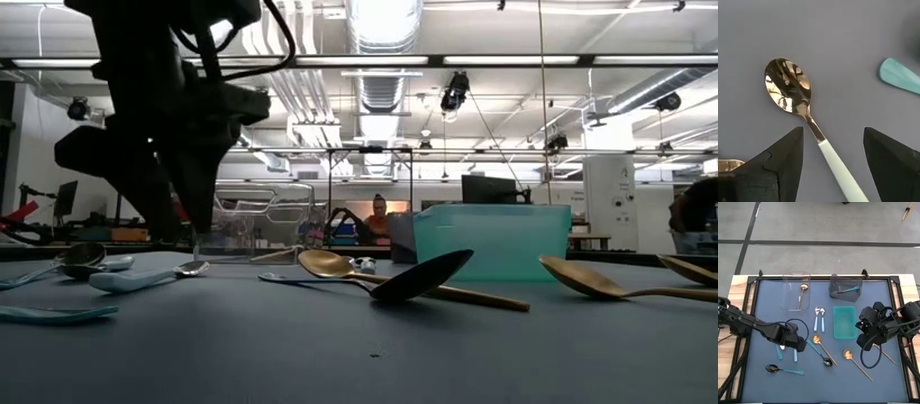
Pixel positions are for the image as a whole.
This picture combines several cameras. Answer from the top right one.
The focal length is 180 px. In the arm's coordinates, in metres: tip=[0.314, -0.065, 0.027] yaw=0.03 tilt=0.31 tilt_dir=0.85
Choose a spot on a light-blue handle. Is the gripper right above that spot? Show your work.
Light-blue handle: pixel (917, 84)
Where the gripper would land: (822, 122)
Gap right in the picture ≈ 0.079 m
Gap up in the picture ≈ 0.029 m
Picture right, in the arm's axes = (cos(yaw), sin(yaw)) = (cos(0.03), sin(0.03)) = (1.000, 0.030)
Picture up, in the arm's axes = (-sin(yaw), cos(yaw)) = (-0.030, 1.000)
Move = gap right * picture right + gap up * picture up = 0.079 * (1.000, 0.030) + 0.029 * (-0.030, 1.000) = (0.078, 0.031) m
Goal = tip + move = (0.314, -0.065) + (0.078, 0.031) = (0.392, -0.034) m
Length of the move = sqrt(0.078^2 + 0.031^2) = 0.084 m
Lined up (within 0.02 m)? 0.084 >= 0.02, so no
